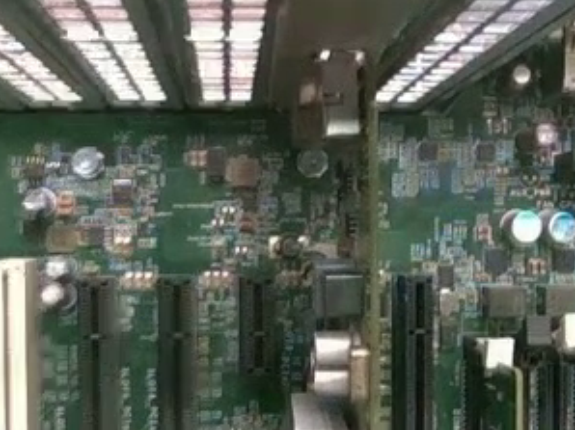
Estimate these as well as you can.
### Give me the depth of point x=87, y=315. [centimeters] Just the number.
19.4

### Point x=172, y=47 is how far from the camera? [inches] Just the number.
5.3

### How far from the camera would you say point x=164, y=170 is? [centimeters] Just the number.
20.1

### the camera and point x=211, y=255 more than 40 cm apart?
No

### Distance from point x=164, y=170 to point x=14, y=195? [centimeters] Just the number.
4.0

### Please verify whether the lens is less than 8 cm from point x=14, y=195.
No

